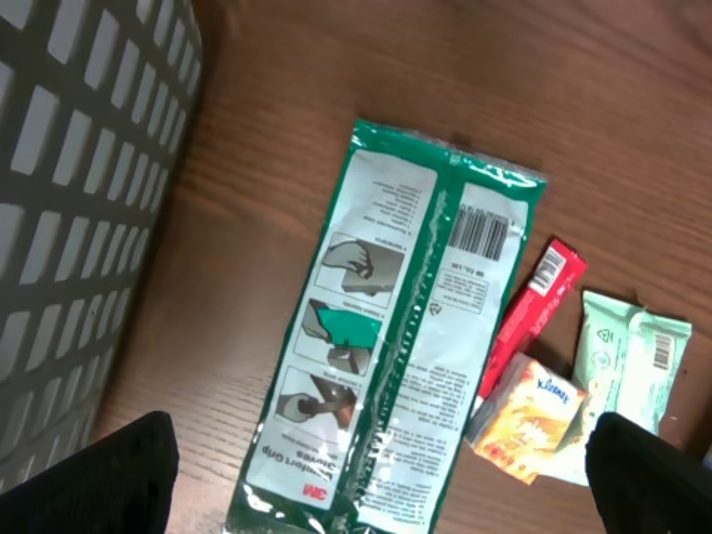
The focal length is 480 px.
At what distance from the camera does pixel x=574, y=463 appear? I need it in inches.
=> Its depth is about 12.7 in.
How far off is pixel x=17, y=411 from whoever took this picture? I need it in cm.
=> It's 19.2 cm away.
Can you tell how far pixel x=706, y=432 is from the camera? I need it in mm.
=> Depth: 347 mm.
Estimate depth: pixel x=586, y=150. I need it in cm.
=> That's 34.7 cm.
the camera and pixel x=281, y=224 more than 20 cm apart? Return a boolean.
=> true
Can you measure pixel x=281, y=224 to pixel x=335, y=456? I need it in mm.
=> Around 161 mm.
